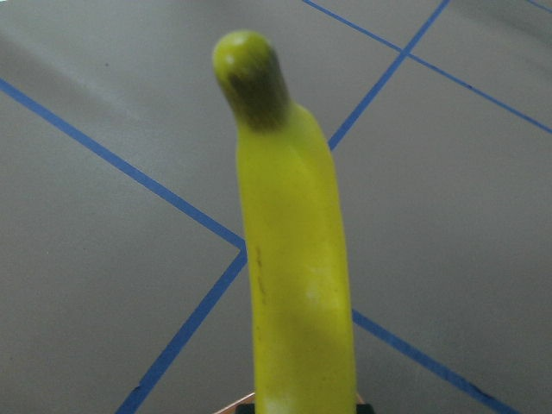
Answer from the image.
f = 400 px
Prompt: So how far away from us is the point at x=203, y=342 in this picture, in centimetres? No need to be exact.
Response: around 29 centimetres

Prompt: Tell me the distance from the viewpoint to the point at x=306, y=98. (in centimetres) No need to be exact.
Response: around 47 centimetres

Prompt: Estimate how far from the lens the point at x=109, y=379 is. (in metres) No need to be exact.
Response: around 0.27 metres

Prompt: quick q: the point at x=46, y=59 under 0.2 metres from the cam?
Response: no

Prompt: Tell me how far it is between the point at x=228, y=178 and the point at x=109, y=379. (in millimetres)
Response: around 194 millimetres

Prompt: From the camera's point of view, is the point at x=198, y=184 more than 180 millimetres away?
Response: yes

